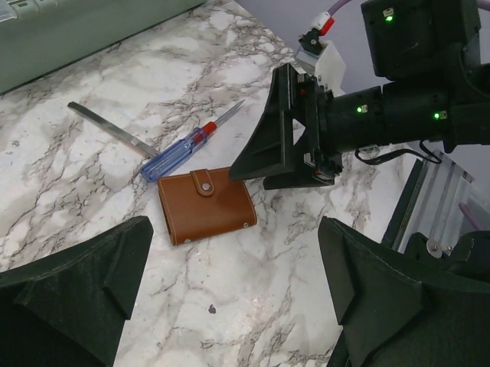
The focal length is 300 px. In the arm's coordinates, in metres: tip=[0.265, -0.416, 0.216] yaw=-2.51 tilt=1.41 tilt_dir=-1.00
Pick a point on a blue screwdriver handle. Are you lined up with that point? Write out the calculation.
Blue screwdriver handle: pixel (179, 152)
Spot straight below the gripper: (177, 295)
Offset right in the picture ≈ -0.019 m
Offset up in the picture ≈ 0.161 m
Picture right, in the arm's axes = (cos(yaw), sin(yaw)) = (cos(-2.51), sin(-2.51)) = (-0.807, -0.590)
Picture up, in the arm's axes = (-sin(yaw), cos(yaw)) = (0.590, -0.807)
Move = offset right × picture right + offset up × picture up = -0.019 × (-0.807, -0.590) + 0.161 × (0.590, -0.807) = (0.110, -0.119) m
New position = tip + move = (0.265, -0.416) + (0.110, -0.119) = (0.375, -0.535) m
Length of the move = √(0.110² + (-0.119)²) = 0.162 m
Lined up (within 0.02 m)? 0.162 ≥ 0.02, so no
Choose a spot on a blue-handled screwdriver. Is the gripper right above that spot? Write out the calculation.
Blue-handled screwdriver: pixel (164, 162)
Spot straight below the gripper: (177, 295)
Offset right in the picture ≈ -0.035 m
Offset up in the picture ≈ 0.143 m
Picture right, in the arm's axes = (cos(yaw), sin(yaw)) = (cos(-2.51), sin(-2.51)) = (-0.807, -0.590)
Picture up, in the arm's axes = (-sin(yaw), cos(yaw)) = (0.590, -0.807)
Move = offset right × picture right + offset up × picture up = -0.035 × (-0.807, -0.590) + 0.143 × (0.590, -0.807) = (0.113, -0.095) m
New position = tip + move = (0.265, -0.416) + (0.113, -0.095) = (0.378, -0.511) m
Length of the move = √(0.113² + (-0.095)²) = 0.148 m
Lined up (within 0.02 m)? 0.148 ≥ 0.02, so no
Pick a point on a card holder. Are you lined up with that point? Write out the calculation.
Card holder: pixel (204, 204)
Spot straight below the gripper: (177, 295)
Offset right in the picture ≈ 0.017 m
Offset up in the picture ≈ 0.096 m
Picture right, in the arm's axes = (cos(yaw), sin(yaw)) = (cos(-2.51), sin(-2.51)) = (-0.807, -0.590)
Picture up, in the arm's axes = (-sin(yaw), cos(yaw)) = (0.590, -0.807)
Move = offset right × picture right + offset up × picture up = 0.017 × (-0.807, -0.590) + 0.096 × (0.590, -0.807) = (0.043, -0.088) m
New position = tip + move = (0.265, -0.416) + (0.043, -0.088) = (0.308, -0.504) m
Length of the move = √(0.043² + (-0.088)²) = 0.098 m
Lined up (within 0.02 m)? 0.098 ≥ 0.02, so no
